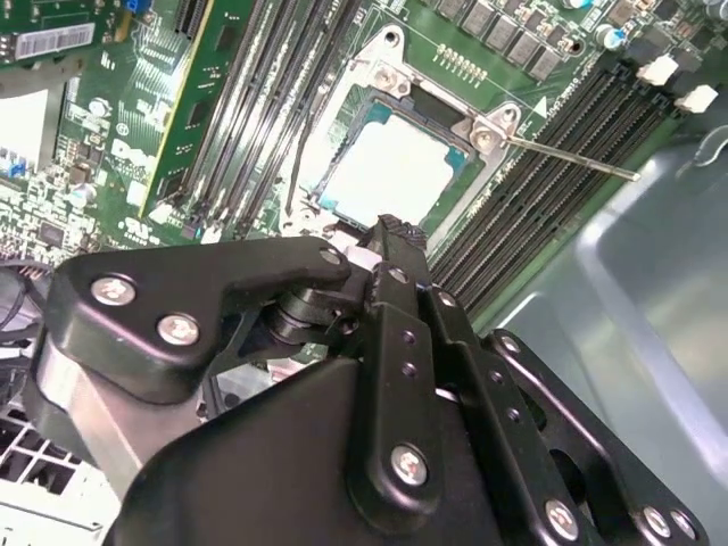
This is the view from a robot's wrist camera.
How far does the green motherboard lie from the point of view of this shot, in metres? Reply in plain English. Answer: Its depth is about 0.195 m.
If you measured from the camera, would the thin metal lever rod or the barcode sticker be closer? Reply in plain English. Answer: I'd say the barcode sticker.
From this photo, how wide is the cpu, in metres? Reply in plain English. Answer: Just about 0.044 m.
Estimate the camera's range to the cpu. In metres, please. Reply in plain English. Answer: I'd estimate 0.191 m.
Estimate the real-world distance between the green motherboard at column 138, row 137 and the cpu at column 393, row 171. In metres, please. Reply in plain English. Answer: My estimate is 0.112 m.
